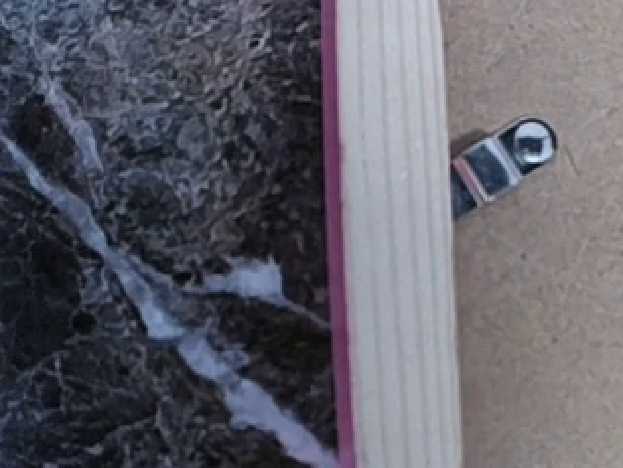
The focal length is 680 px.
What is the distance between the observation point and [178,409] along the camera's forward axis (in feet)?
0.326

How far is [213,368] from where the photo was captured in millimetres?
100

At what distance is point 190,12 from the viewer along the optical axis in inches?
4.14

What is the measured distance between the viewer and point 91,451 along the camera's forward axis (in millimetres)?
98

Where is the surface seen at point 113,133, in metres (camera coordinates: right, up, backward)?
(-0.031, 0.016, -0.102)

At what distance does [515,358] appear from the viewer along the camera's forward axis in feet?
0.318

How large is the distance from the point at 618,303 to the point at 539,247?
16 mm

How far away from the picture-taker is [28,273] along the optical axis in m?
0.100

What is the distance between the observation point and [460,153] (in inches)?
3.91

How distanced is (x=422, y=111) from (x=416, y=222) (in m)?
0.015

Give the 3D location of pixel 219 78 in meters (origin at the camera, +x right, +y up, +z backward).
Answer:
(-0.015, 0.024, -0.104)

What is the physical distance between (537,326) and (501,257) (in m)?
0.012

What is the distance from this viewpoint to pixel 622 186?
0.327 feet

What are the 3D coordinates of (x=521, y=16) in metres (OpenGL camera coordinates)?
(0.033, 0.036, -0.102)

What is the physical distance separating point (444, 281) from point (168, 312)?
42mm

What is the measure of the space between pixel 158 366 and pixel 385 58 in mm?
55

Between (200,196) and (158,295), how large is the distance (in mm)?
16

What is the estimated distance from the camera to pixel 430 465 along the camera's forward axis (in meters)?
0.082
